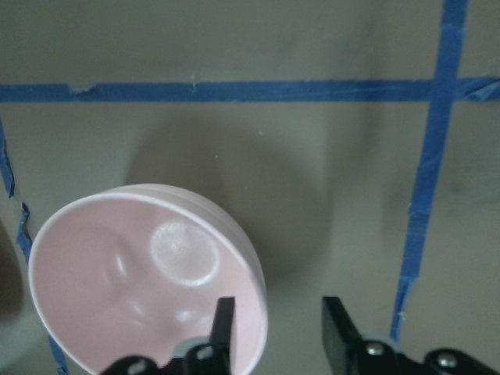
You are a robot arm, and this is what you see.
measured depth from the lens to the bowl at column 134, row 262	9.2in
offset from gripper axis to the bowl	Left: 3.5in / up: 0.1in
